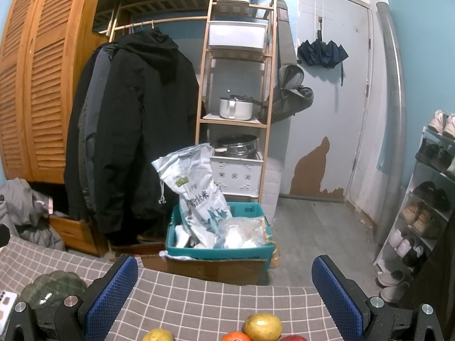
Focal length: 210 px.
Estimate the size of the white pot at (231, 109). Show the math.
Actual span ≈ 14.0 cm
Edge pixels: (219, 107), (252, 112)
Span in the image = √((252 − 219)² + (112 − 107)²) = 33 px
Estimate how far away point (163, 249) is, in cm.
91.8
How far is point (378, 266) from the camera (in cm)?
100.9
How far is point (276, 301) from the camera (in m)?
0.439
